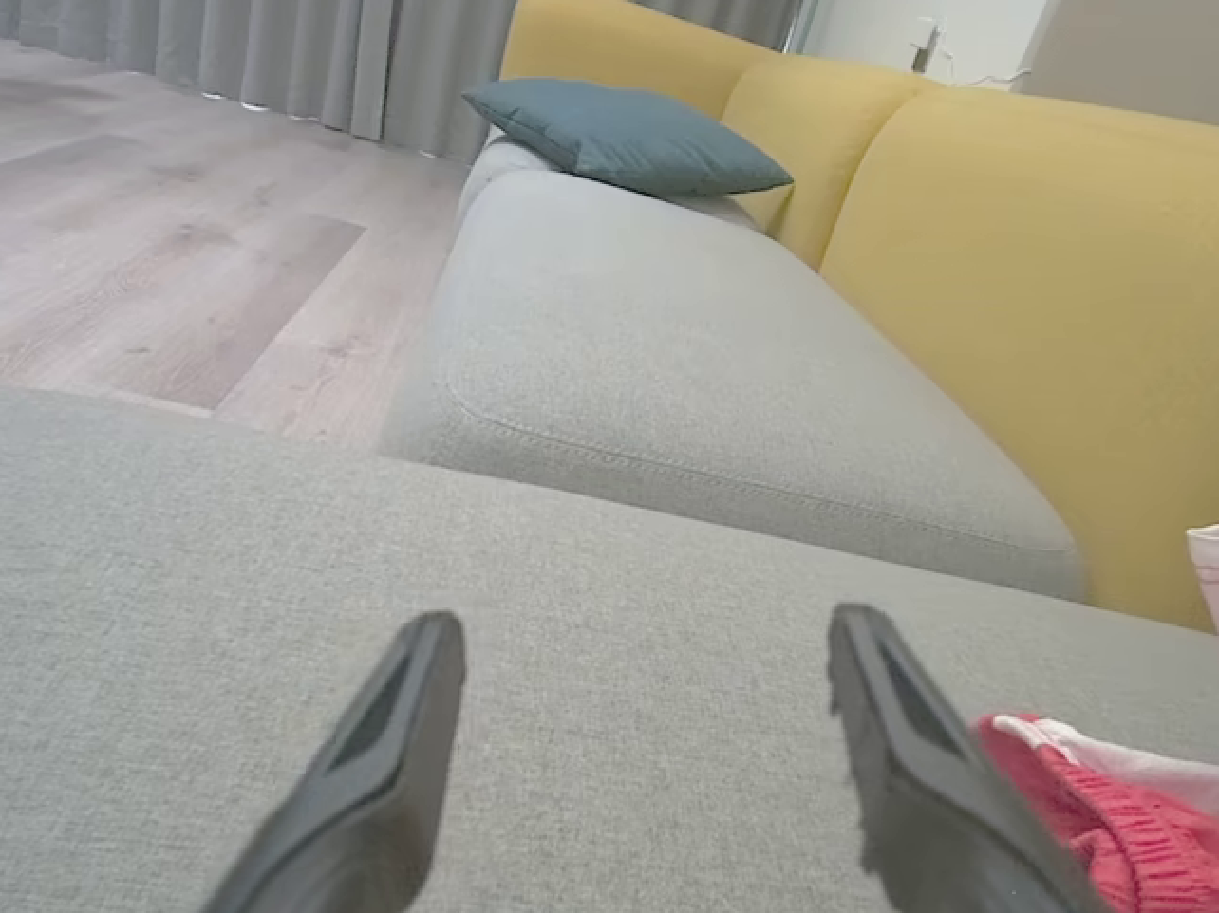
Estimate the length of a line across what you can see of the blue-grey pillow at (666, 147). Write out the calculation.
Actual span ~ 65.4 cm
Opposite edges: (467, 92), (789, 182)
Span in the image = sqrt((789 - 467)**2 + (182 - 92)**2) = 334 px
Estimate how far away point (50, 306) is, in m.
1.38
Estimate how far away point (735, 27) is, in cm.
342.4
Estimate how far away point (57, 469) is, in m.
0.37
